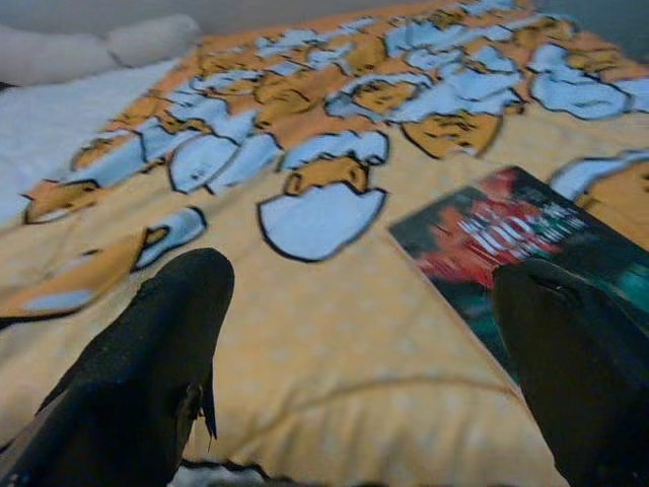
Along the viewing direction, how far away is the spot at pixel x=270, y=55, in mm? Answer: 972
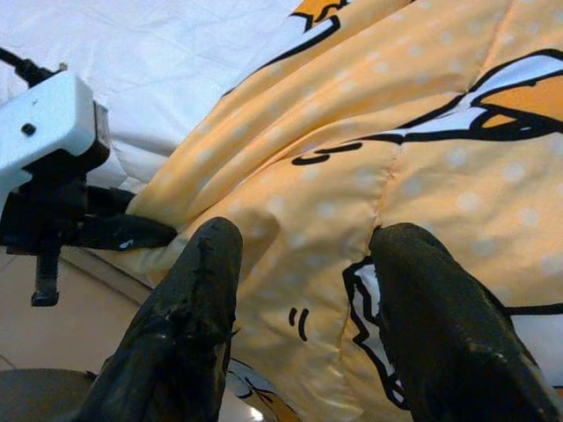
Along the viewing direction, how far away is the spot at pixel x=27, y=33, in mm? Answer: 415
